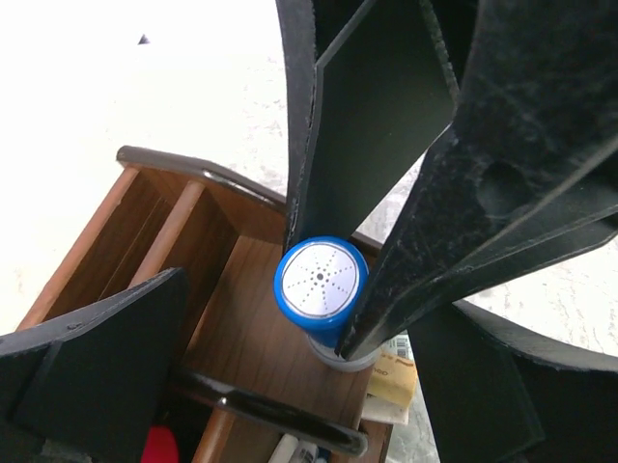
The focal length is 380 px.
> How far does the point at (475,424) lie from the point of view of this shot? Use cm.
8.4 cm
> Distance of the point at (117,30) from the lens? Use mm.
466 mm
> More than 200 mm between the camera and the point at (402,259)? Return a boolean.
False
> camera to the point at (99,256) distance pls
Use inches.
6.1 in
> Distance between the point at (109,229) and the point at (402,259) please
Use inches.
5.2 in
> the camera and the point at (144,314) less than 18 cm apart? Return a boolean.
True
